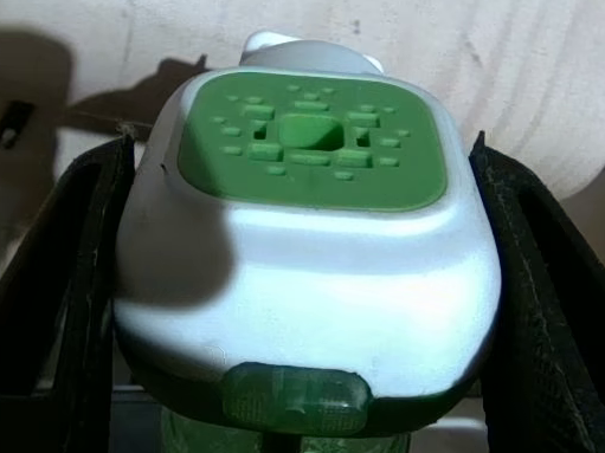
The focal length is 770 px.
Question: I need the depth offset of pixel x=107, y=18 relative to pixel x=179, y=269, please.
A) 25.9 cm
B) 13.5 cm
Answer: B

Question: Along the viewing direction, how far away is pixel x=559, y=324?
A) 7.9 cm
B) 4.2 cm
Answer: A

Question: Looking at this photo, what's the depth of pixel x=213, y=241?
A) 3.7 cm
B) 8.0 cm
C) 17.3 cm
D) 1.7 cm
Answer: B

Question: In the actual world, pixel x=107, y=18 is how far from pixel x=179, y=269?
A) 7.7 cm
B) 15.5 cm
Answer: B

